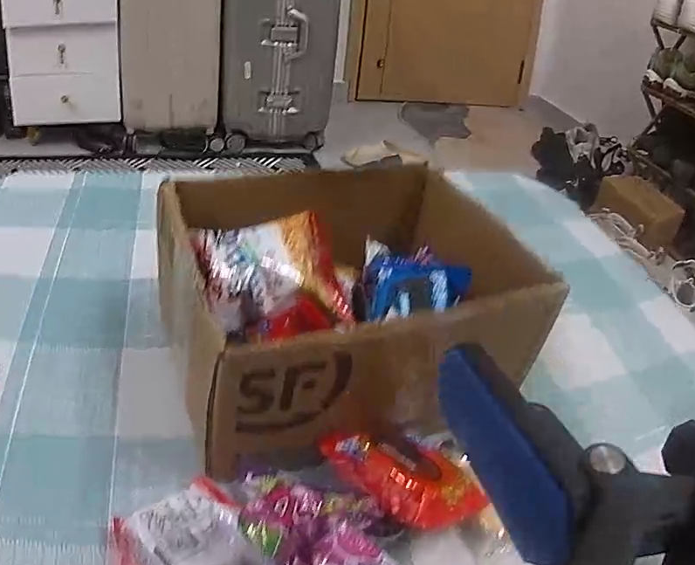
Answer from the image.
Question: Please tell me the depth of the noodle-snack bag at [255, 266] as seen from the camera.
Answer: Approximately 11.4 inches

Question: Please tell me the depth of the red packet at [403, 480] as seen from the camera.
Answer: Approximately 9.9 inches

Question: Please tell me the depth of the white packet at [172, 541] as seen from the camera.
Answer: Approximately 8.6 inches

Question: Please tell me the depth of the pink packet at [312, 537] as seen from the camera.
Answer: Approximately 8.4 inches

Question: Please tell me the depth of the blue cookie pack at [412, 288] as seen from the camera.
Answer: Approximately 12.9 inches

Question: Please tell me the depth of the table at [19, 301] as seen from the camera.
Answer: Approximately 13.7 inches

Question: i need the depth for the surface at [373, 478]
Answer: Approximately 10.1 inches

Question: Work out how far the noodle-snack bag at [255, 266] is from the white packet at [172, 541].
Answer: Approximately 6.0 inches

